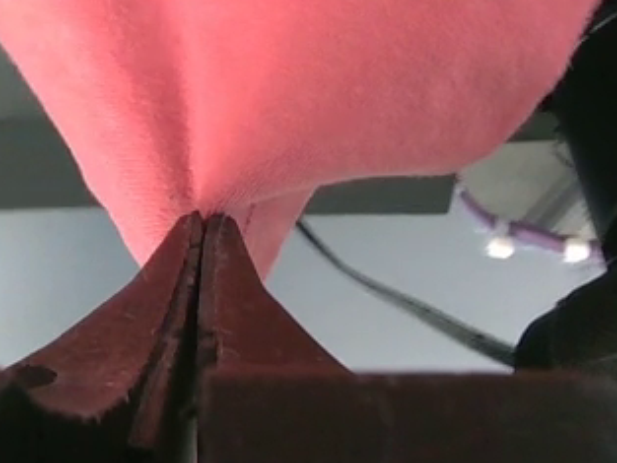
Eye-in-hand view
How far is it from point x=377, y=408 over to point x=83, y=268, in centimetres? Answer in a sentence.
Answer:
The 3D distance between point x=377, y=408 and point x=83, y=268 comes to 31.3 cm.
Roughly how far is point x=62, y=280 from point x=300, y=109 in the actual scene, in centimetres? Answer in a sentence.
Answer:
Point x=300, y=109 lies at a distance from point x=62, y=280 of about 20.2 cm.
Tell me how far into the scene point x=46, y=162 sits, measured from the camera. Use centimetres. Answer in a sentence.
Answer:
The estimated depth of point x=46, y=162 from the camera is 26.8 cm.
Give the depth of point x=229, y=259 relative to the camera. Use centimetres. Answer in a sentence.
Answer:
From the viewpoint of this photo, point x=229, y=259 is 11.9 cm away.
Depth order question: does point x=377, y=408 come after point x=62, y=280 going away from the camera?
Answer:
no
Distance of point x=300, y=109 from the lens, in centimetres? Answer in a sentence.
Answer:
The distance from the camera to point x=300, y=109 is 17.4 cm.
